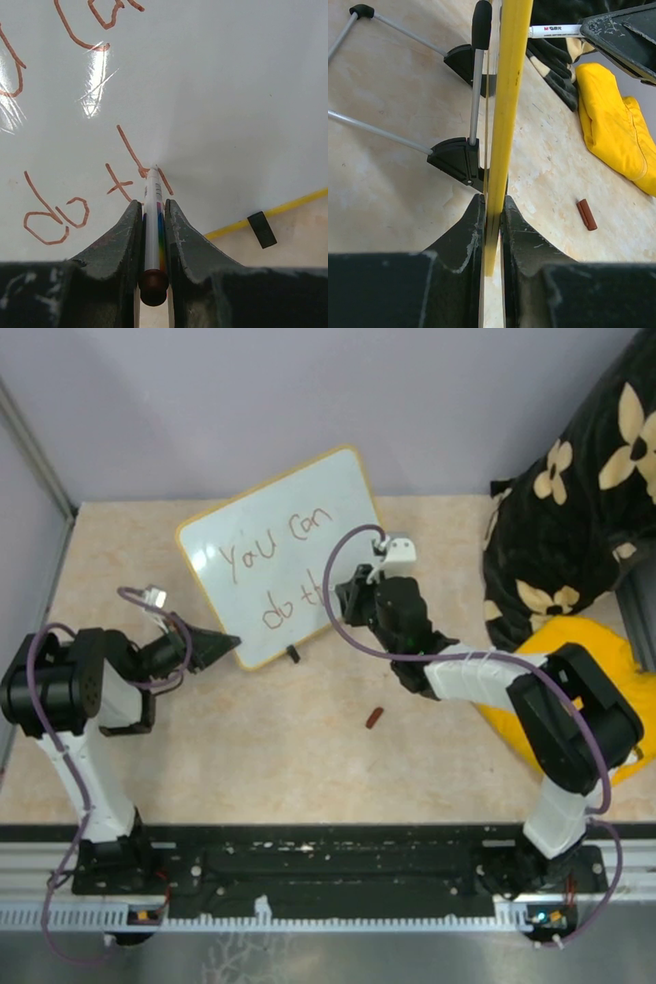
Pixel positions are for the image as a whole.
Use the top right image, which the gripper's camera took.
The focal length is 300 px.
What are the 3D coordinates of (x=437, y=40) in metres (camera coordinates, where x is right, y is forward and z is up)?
(-0.068, 0.364, 0.153)

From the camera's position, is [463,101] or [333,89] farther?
[463,101]

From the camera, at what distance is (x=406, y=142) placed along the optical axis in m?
0.242

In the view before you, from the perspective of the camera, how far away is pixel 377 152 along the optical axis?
0.220 meters

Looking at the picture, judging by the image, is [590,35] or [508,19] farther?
[590,35]

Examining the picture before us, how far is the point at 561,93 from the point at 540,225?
34.0cm

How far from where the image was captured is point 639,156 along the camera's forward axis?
574 mm

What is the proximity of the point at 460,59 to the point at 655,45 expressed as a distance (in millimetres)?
191

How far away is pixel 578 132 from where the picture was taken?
1.751 ft

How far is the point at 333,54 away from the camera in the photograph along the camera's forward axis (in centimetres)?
23.9

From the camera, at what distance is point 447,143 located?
23.2cm

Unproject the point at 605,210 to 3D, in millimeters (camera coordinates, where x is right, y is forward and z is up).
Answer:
(169, 439, -70)

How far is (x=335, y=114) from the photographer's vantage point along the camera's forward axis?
20.8 cm

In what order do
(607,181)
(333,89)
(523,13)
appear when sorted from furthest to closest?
(607,181)
(333,89)
(523,13)

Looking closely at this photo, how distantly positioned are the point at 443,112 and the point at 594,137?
323mm

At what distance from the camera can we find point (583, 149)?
50.8 centimetres

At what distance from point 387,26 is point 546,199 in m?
0.257

